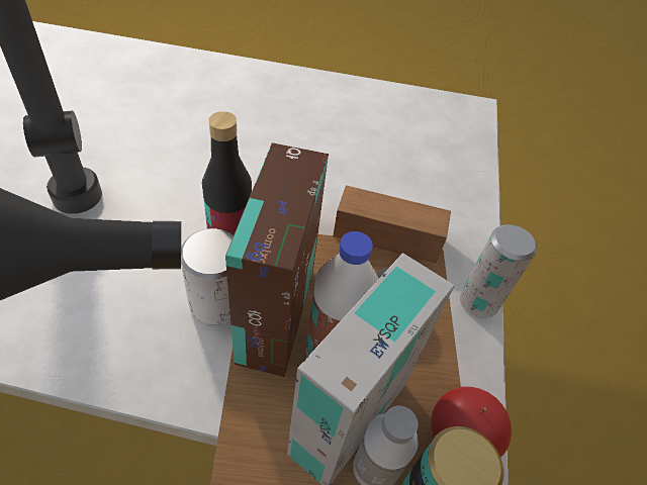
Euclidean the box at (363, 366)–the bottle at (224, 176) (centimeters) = 29.1
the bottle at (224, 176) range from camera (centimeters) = 61.0
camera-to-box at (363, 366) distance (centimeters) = 42.7
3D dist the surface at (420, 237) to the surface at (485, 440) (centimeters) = 30.9
